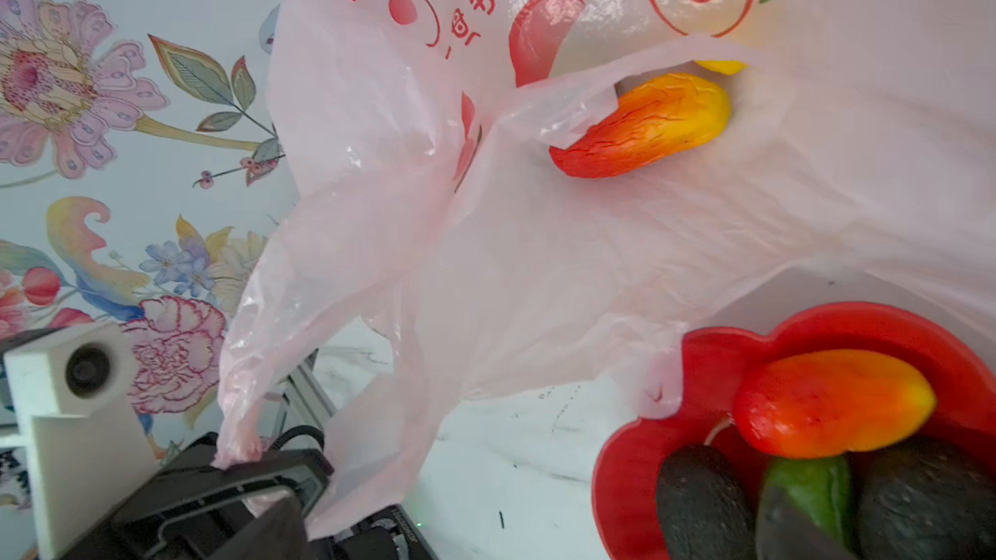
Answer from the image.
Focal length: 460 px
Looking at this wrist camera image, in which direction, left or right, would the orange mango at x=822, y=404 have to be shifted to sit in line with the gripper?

left

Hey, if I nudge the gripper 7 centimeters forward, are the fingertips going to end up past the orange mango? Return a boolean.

false

